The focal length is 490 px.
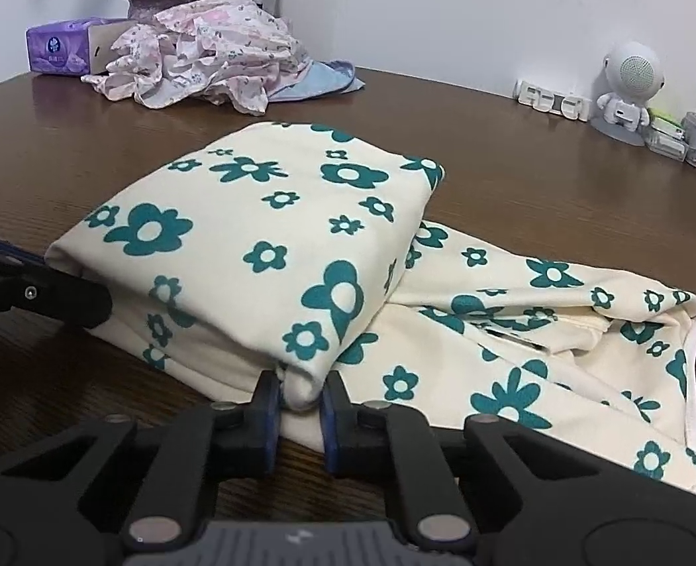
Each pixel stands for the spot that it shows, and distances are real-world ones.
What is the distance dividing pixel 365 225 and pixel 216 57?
0.328 metres

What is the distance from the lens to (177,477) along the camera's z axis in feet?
0.221

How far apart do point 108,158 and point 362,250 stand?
0.257 m

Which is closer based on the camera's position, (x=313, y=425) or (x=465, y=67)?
(x=313, y=425)

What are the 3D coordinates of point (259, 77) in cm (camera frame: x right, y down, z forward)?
(-8.5, -20.2, 45.4)

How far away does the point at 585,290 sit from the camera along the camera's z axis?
0.208 m

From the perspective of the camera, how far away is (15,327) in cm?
18.6

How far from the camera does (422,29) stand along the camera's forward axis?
2.077 ft

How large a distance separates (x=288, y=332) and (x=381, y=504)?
0.064 meters

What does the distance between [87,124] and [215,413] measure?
0.401m

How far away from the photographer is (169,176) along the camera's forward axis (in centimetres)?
20.5

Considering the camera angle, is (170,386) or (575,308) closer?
(170,386)

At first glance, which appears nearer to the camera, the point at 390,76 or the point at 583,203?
the point at 583,203

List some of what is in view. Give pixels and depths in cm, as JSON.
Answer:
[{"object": "pink crumpled clothes", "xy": [202, 59], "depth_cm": 42.8}]

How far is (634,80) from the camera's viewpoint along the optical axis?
52.0 cm

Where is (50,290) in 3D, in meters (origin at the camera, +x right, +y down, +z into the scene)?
(-0.101, 0.003, 0.148)

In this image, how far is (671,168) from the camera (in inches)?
20.15

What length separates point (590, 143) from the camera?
0.519 m
